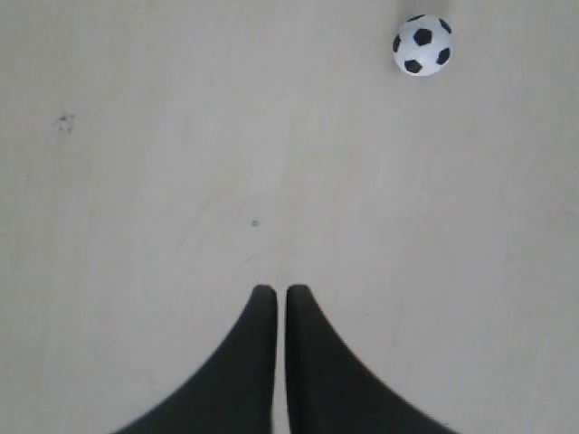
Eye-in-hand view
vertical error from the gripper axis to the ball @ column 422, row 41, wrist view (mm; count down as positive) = -66
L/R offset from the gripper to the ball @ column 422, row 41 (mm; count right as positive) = +88
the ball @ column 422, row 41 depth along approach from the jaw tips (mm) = 197
